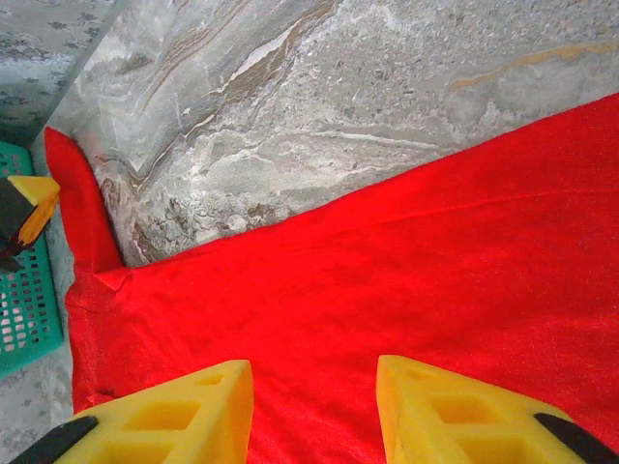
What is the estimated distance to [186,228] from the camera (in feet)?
0.874

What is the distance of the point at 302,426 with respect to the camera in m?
0.202

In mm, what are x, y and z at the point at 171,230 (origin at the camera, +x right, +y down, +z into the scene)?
(-103, -1, 280)

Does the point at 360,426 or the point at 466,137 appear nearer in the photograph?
the point at 466,137

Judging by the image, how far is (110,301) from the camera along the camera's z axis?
351 millimetres

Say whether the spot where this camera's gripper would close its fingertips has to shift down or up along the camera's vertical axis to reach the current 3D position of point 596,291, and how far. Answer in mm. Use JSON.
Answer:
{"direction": "up", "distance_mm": 18}

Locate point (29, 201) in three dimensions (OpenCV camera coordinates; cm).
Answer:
(-25.4, -2.8, 33.7)

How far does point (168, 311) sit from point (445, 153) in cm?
23.3

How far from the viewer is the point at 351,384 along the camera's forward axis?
0.178 metres

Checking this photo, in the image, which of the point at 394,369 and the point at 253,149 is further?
the point at 253,149

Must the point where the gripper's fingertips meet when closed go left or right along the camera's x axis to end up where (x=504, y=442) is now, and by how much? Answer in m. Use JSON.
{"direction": "right", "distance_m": 0.029}

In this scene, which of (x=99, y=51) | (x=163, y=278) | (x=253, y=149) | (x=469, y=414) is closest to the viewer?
(x=469, y=414)

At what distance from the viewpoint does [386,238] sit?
15.7 cm

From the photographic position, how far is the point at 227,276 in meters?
0.233

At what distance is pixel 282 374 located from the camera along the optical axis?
209 millimetres

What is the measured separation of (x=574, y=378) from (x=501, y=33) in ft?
0.371

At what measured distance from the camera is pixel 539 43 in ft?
0.379

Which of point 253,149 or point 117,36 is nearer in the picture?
point 253,149

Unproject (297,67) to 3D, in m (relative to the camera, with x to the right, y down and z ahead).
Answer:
(-0.006, -0.080, 0.182)

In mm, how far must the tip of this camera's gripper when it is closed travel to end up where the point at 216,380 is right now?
26

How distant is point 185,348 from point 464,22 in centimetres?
26.0

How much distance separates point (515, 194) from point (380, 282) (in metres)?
0.063

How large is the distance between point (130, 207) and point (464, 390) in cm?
31.8

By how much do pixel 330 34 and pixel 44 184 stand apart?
32.7 centimetres

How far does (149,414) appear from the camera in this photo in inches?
2.76

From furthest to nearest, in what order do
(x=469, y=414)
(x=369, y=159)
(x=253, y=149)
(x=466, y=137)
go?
(x=253, y=149) > (x=369, y=159) > (x=466, y=137) > (x=469, y=414)

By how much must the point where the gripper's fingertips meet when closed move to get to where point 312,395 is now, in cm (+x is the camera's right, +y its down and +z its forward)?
(0.0, 4.9, 10.2)
